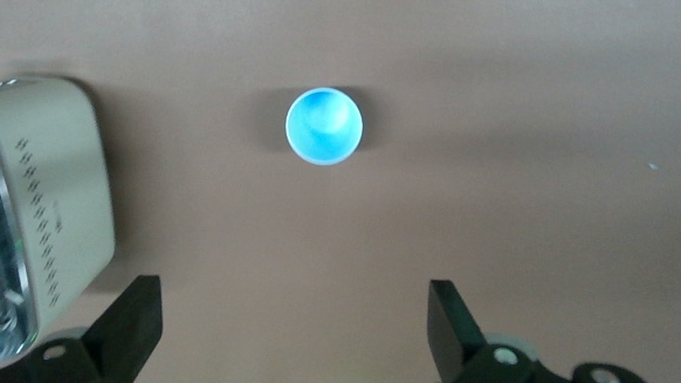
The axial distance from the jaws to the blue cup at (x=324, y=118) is 37.5cm.
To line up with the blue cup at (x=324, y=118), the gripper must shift right.
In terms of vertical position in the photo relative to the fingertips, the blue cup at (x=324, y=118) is further up.
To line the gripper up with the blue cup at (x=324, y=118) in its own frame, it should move 1.0cm to the right and 4.6cm up.
